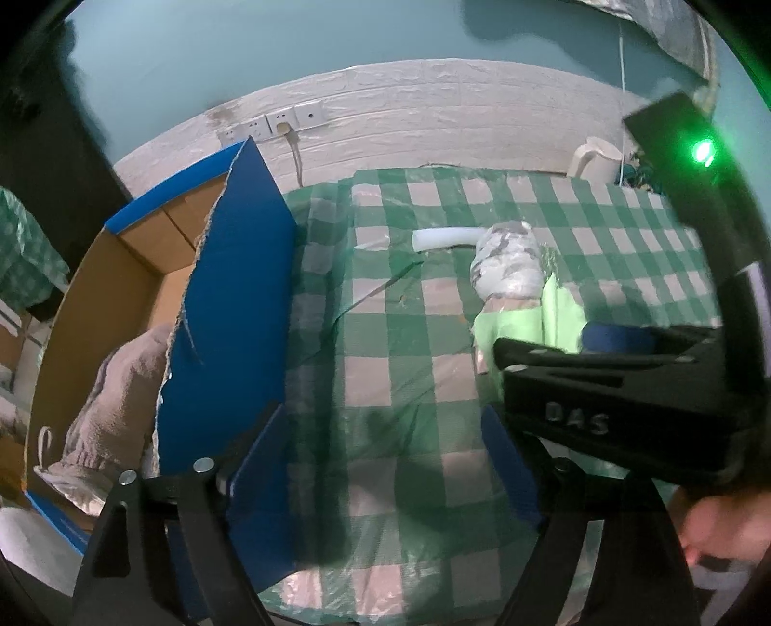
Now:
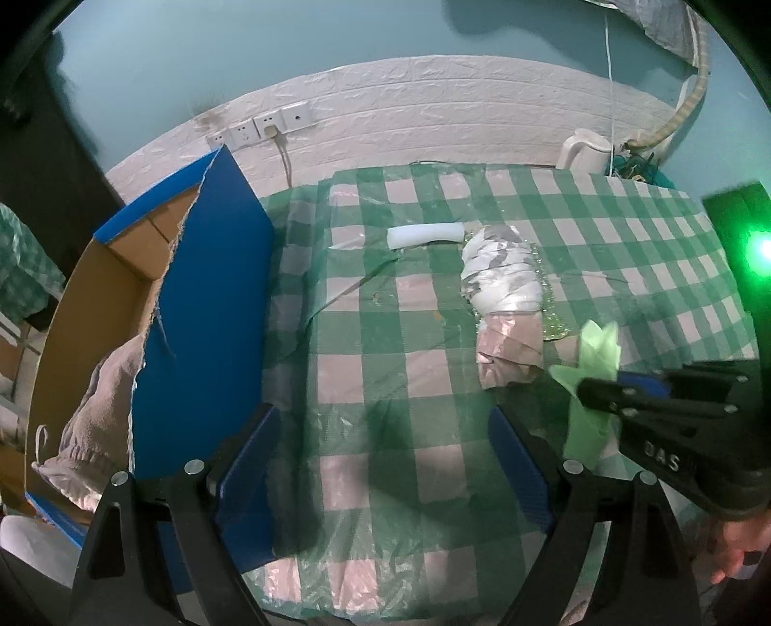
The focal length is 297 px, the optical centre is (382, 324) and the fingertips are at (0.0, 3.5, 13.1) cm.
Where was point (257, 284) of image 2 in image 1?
[280, 282]
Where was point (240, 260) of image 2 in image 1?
[265, 257]
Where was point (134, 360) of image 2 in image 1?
[146, 359]
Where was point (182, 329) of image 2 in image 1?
[208, 328]
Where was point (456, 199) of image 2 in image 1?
[478, 203]
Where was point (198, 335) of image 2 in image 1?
[226, 334]
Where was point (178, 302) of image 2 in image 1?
[204, 300]
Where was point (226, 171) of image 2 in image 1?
[252, 164]
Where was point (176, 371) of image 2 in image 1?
[204, 373]
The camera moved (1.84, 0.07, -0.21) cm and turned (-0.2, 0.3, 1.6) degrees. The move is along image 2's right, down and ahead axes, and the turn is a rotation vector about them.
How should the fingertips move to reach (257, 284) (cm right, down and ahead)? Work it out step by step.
In image 1: (280, 282)
Lens distortion: too large to triangulate
Estimated depth: about 22.3 cm
Right of the camera: about -10.1 cm
Down from the camera: about -3.2 cm
From the fingertips = (right, down, depth) - fingertips = (-10.1, -3.2, 22.3) - (0.0, 3.5, 13.1) = (-10.1, -6.7, 9.2) cm
Would closing now pinch that exact spot? no
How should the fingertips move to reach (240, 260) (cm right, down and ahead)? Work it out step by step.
In image 1: (265, 257)
Lens distortion: too large to triangulate
Estimated depth: about 19.9 cm
Right of the camera: about -10.6 cm
Down from the camera: about -4.8 cm
From the fingertips = (right, down, depth) - fingertips = (-10.6, -4.8, 19.9) - (0.0, 3.5, 13.1) = (-10.6, -8.3, 6.8) cm
Would closing now pinch that exact spot? no
